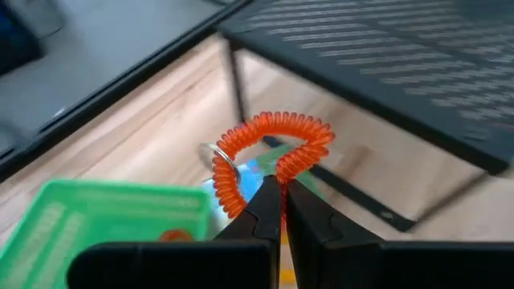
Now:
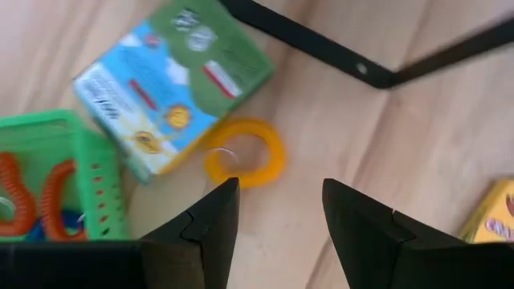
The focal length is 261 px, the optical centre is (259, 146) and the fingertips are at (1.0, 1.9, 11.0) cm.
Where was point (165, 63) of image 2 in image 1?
[259, 181]
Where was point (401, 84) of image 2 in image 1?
[415, 226]
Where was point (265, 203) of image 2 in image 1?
out of view
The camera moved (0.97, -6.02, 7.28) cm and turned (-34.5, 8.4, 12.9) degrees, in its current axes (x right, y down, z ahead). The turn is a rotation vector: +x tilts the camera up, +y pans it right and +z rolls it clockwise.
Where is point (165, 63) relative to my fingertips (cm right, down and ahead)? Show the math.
Same point in image 1: (259, 181)
Lens distortion: small
With the camera's turn undone = (259, 181) rotated by (34.5, -8.4, -12.9) degrees = (207, 18)
Parallax in y = 18 - 63 = -45 px
Pixels from centre = 18 - 146 = -128 px
Depth = (focal length * move down - pixels from centre * move ahead) / parallax = (261 * (-6.02) - (-128) * 7.28) / (-45) = (-1571.22 - (-931.84)) / (-45) = -639.38 / (-45) = 14.2 cm
Right of the camera = (x - centre x) * depth / focal length = (165 - 259) * 14.2 / 261 = -5.1 cm
Down from the camera = (y - centre y) * depth / focal length = (63 - 146) * 14.2 / 261 = -4.5 cm
From the fingertips = (right, down, depth) - fingertips = (-5.1, -4.5, 14.2) - (1.0, 1.9, 11.0) = (-6.1, -6.4, 3.2) cm
Would closing now pinch that exact spot? no
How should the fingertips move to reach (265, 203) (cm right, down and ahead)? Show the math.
Same point in image 1: out of view, so can't triangulate
Depth ~ 17.7 cm
Right of the camera = (x - centre x) * depth / focal length = (265 - 259) * 17.7 / 261 = 0.4 cm
Down from the camera = (y - centre y) * depth / focal length = (203 - 146) * 17.7 / 261 = 3.9 cm
From the fingertips = (right, down, depth) - fingertips = (0.4, 3.9, 17.7) - (1.0, 1.9, 11.0) = (-0.6, 2.0, 6.7) cm
Would closing now pinch that exact spot? no
